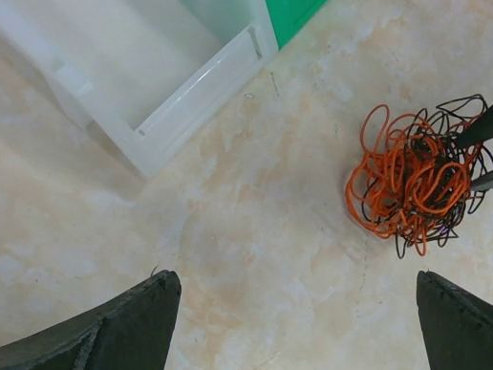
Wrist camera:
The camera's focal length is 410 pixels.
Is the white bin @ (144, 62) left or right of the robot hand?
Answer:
left
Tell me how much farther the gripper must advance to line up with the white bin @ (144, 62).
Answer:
0.174 m
